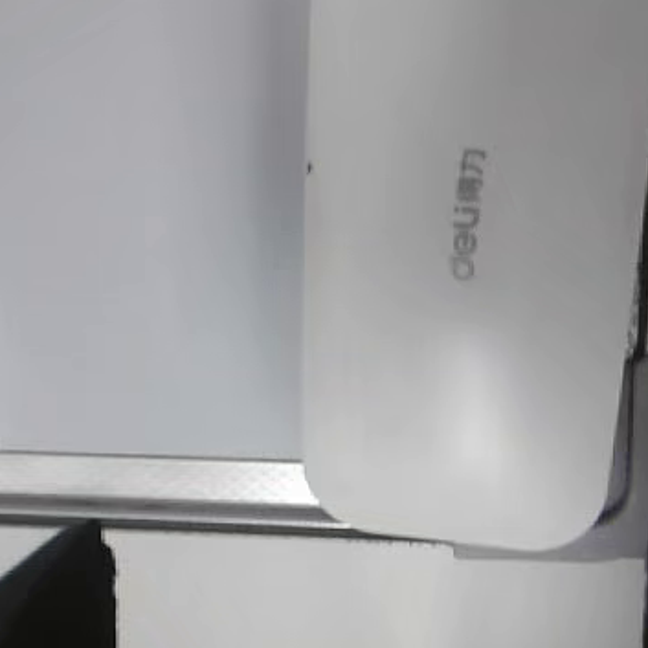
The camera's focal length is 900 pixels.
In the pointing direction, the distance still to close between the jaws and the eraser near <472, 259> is 7cm.
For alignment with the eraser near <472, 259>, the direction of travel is right.
